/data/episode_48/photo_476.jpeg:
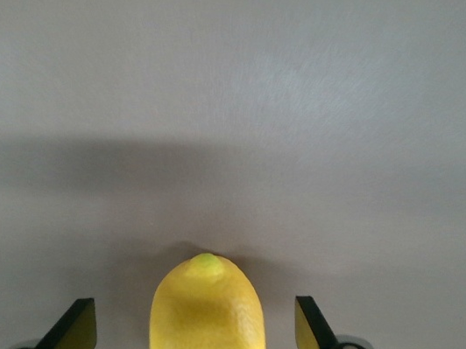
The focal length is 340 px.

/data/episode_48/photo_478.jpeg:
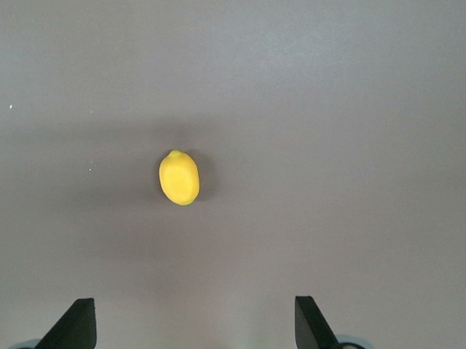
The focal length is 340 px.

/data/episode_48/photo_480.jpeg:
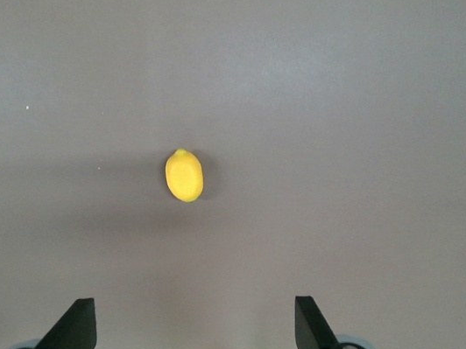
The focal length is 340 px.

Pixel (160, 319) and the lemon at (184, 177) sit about 0.308 m from each other.
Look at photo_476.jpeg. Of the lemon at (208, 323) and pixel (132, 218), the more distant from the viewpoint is pixel (132, 218).
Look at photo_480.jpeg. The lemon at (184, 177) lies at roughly 0.548 m from the camera.
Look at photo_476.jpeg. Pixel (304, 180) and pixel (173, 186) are 0.077 m apart.
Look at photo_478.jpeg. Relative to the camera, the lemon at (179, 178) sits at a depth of 0.519 m.
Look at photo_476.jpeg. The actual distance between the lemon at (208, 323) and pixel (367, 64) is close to 0.162 m.
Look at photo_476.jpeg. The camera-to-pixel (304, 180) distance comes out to 0.202 m.
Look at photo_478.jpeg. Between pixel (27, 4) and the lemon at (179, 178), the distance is 0.347 m.
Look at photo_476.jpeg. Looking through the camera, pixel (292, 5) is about 0.188 m away.
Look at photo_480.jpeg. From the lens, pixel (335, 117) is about 0.589 m away.
